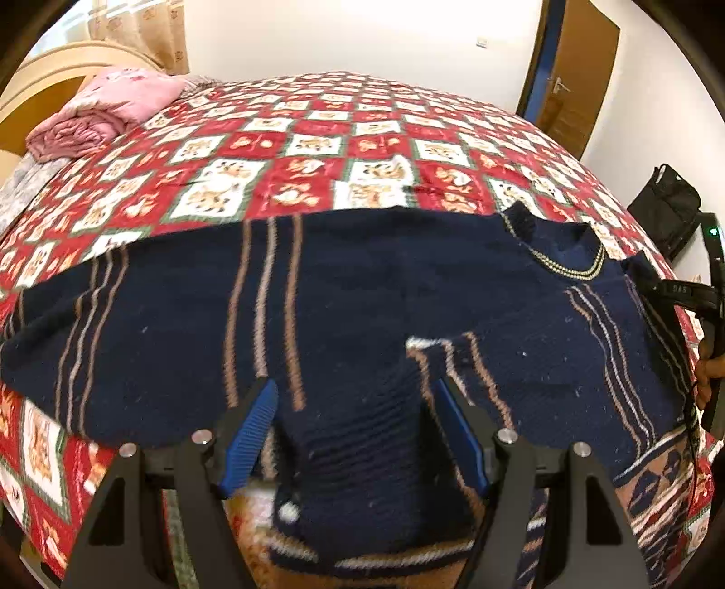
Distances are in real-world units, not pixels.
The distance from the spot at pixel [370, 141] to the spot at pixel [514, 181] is 0.230m.
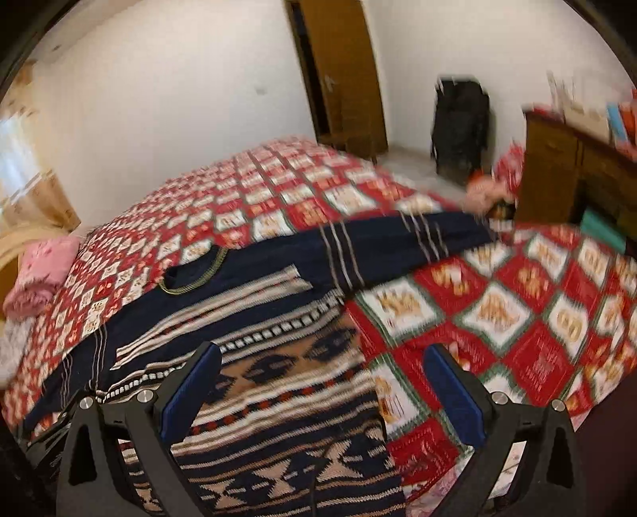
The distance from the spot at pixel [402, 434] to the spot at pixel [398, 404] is 0.033m.
